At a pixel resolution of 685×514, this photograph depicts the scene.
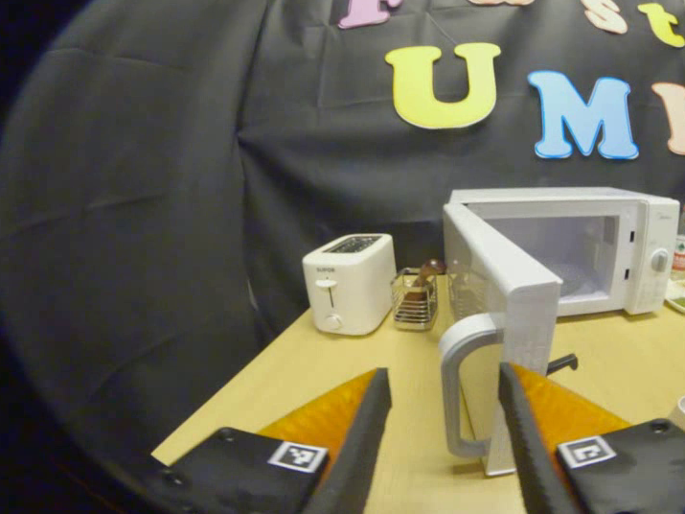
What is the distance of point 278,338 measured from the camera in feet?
2.07

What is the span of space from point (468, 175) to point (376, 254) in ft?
1.35

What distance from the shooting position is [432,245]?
85.9 centimetres

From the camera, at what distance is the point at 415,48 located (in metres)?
0.72

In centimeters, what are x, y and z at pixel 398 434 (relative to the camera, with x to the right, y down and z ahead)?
(4.9, 25.9, 32.8)

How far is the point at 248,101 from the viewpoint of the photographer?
896mm

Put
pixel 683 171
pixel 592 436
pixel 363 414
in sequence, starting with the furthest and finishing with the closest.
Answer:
pixel 683 171 → pixel 363 414 → pixel 592 436

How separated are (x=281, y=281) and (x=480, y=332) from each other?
946 mm

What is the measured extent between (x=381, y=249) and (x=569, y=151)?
642mm

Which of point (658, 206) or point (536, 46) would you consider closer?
point (658, 206)

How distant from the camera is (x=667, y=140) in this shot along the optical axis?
48.3 centimetres

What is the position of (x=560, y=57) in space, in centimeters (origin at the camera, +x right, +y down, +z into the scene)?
(61.7, -71.5, 56.8)

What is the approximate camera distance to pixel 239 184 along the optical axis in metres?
0.94

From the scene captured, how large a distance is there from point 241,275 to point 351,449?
3.013 feet

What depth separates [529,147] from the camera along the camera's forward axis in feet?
2.25

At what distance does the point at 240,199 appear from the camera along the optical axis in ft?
3.11

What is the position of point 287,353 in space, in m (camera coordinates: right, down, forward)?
(-0.117, 0.211, 0.573)

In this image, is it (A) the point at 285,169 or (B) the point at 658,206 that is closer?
(B) the point at 658,206

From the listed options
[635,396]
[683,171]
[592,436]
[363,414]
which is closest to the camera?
[592,436]

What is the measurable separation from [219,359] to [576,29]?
5.413 ft

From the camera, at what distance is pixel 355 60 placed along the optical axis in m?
0.79

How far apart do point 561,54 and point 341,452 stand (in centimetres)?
112.6
